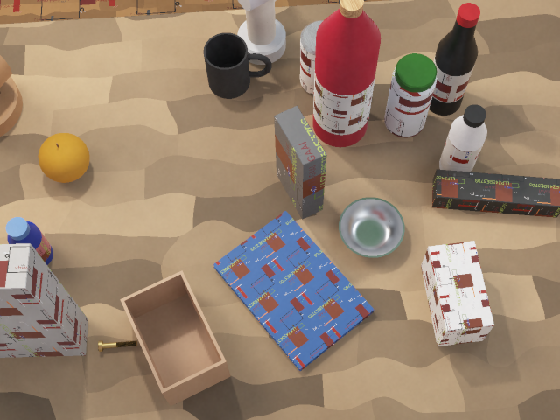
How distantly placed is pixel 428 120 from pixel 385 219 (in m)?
0.192

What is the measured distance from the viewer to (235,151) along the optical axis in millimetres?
1350

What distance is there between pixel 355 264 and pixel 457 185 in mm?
194

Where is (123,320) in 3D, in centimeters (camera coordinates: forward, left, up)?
(123.9, 22.8, -16.1)

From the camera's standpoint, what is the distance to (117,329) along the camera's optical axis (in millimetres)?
1234

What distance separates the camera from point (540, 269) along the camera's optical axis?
4.138 ft

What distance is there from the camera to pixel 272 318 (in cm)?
122.4

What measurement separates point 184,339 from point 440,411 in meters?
0.375

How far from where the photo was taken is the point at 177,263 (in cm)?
127.4

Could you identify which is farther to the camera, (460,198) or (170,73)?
(170,73)

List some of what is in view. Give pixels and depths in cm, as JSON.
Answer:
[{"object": "bin", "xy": [176, 338], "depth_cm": 122.4}, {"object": "bottle", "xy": [455, 61], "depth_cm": 123.8}]

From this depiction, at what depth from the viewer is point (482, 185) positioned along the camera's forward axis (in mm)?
1275

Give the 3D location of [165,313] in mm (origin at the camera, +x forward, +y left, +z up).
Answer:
(1240, 166, -151)

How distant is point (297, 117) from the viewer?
1.163 m

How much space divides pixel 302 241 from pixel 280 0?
1153 millimetres

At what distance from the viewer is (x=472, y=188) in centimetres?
127.4

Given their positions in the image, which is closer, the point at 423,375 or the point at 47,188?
the point at 423,375
